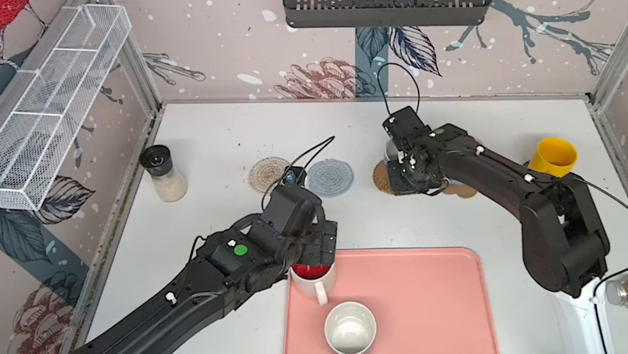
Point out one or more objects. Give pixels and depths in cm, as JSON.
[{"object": "white mug purple handle", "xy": [349, 329], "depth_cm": 84.6}, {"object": "white wire mesh basket", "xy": [96, 33], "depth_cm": 93.8}, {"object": "black-lid spice jar", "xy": [156, 160], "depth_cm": 97.4}]
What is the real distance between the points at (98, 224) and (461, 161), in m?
0.817
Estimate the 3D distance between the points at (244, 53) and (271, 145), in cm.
24.0
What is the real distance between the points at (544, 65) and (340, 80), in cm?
52.9
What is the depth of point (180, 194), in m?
1.044
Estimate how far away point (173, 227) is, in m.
1.000
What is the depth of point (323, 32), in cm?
113.3
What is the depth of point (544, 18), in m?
1.102
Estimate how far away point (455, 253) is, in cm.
95.2
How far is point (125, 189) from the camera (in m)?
1.126
